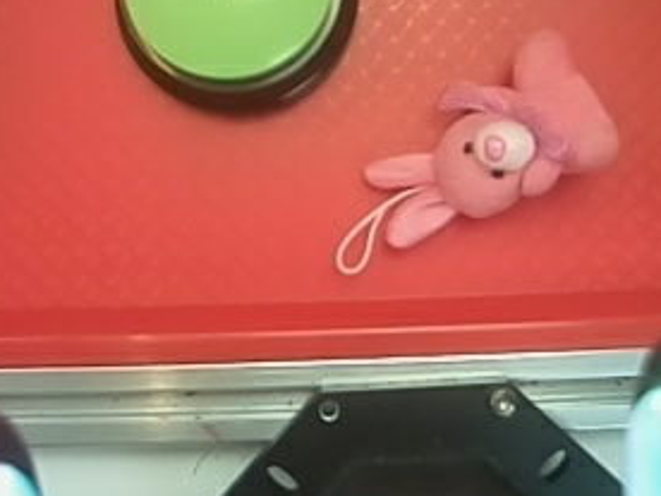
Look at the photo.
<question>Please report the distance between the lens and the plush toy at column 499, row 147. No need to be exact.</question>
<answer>Around 25 cm.</answer>
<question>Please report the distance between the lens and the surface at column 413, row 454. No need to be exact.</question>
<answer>Around 27 cm.</answer>
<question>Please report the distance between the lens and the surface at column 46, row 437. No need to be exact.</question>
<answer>Around 29 cm.</answer>
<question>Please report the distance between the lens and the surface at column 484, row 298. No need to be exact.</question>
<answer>Around 29 cm.</answer>
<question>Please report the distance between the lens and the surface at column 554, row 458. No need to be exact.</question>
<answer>Around 27 cm.</answer>
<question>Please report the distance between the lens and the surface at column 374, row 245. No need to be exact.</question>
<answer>Around 29 cm.</answer>
